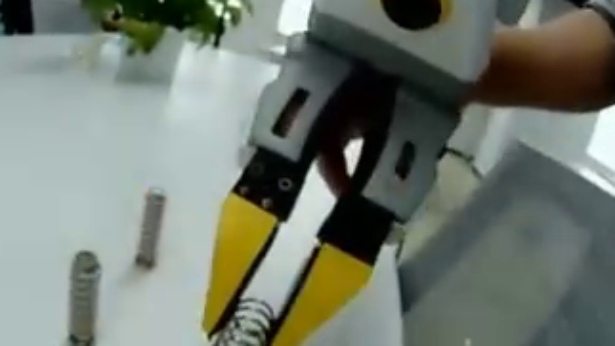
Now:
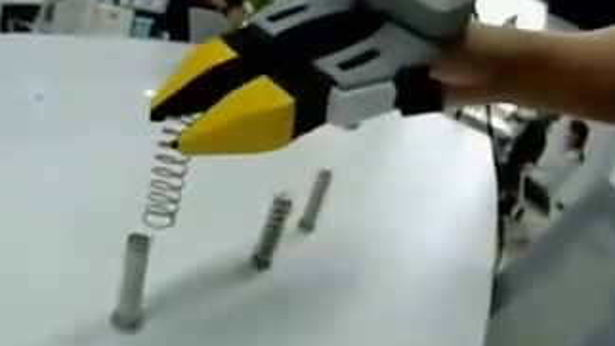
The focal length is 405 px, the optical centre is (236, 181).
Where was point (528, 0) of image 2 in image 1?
out of view
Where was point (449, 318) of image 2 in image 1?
out of view
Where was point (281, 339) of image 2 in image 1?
out of view
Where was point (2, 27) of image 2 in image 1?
out of view
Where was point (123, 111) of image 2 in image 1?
out of view
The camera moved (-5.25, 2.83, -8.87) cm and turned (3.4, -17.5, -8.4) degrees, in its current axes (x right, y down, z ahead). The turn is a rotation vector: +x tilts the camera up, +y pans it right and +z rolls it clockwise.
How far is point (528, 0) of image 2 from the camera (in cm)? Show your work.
In image 1: out of view, so can't triangulate
Depth ≈ 346.2 cm
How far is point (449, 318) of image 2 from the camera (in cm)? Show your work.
In image 1: out of view, so can't triangulate
Depth ≈ 28.4 cm
